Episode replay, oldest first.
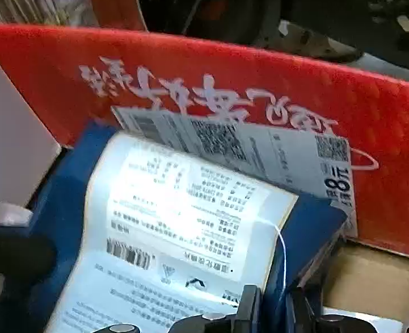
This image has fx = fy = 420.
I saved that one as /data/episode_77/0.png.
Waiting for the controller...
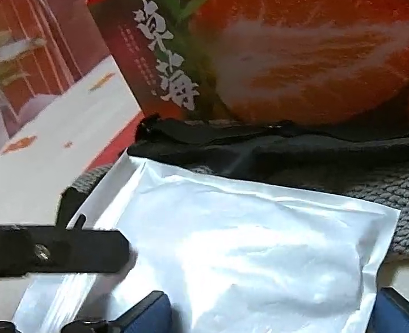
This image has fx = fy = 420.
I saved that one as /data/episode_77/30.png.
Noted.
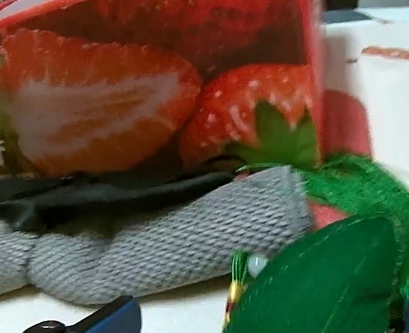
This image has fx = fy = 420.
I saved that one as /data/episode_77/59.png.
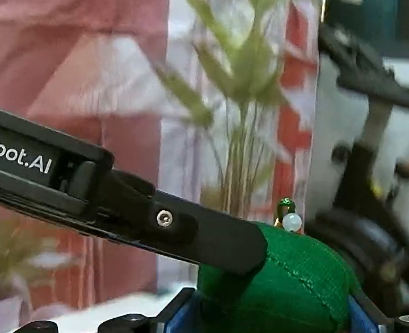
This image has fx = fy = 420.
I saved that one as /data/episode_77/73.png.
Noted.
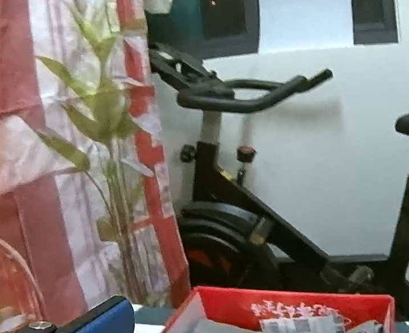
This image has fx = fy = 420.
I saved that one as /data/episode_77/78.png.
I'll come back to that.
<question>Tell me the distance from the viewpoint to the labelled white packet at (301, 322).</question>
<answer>23.4 inches</answer>
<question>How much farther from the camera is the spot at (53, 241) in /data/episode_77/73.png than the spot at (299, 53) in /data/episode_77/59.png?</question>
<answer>16.2 inches</answer>
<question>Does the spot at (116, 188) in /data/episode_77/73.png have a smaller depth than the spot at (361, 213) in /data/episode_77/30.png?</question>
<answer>Yes</answer>
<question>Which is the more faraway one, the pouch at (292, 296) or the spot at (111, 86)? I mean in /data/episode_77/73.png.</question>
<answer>The spot at (111, 86)</answer>
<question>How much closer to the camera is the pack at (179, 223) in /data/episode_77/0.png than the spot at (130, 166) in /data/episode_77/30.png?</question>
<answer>1.1 inches</answer>
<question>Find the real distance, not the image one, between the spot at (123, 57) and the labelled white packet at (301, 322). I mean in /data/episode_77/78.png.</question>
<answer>27.7 inches</answer>
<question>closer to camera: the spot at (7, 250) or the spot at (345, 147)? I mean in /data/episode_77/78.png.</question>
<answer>The spot at (7, 250)</answer>
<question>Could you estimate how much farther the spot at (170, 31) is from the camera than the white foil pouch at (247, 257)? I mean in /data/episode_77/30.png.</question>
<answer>5.1 inches</answer>
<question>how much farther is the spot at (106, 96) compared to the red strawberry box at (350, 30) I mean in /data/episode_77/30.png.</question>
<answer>12.2 inches</answer>
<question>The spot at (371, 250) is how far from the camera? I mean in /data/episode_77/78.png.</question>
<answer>52.8 inches</answer>
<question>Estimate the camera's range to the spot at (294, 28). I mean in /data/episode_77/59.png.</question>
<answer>7.7 inches</answer>
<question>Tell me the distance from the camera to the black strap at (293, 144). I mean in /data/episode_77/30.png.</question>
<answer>8.0 inches</answer>
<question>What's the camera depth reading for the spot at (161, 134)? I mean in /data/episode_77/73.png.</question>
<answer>27.7 inches</answer>
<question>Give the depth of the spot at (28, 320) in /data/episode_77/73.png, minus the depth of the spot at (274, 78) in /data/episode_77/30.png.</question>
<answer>13.7 inches</answer>
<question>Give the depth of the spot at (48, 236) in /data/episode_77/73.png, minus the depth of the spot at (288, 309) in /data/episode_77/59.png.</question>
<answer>19.3 inches</answer>
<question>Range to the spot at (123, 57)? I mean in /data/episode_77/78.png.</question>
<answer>38.4 inches</answer>
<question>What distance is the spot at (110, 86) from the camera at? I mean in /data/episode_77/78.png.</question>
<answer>36.7 inches</answer>
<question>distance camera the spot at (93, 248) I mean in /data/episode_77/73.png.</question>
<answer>26.2 inches</answer>
